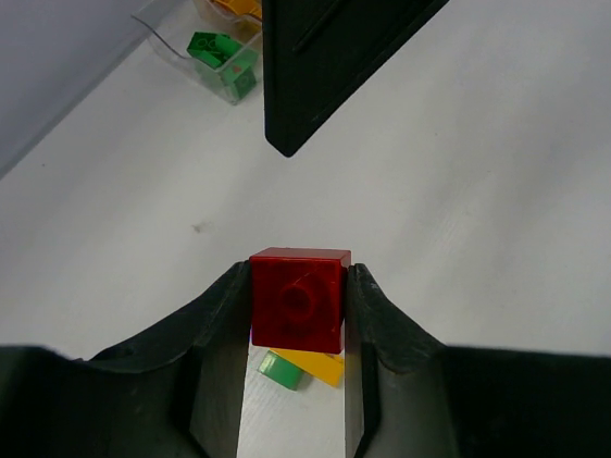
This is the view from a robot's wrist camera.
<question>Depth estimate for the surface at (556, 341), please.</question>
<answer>36 cm</answer>
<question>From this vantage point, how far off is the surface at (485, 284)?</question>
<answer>39 cm</answer>
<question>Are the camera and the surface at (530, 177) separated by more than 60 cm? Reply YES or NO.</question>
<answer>NO</answer>
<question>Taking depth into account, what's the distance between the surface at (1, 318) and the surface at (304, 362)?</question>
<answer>33 cm</answer>
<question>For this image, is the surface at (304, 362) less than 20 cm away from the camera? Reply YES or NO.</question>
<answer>NO</answer>
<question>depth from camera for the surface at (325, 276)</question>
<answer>14 cm</answer>
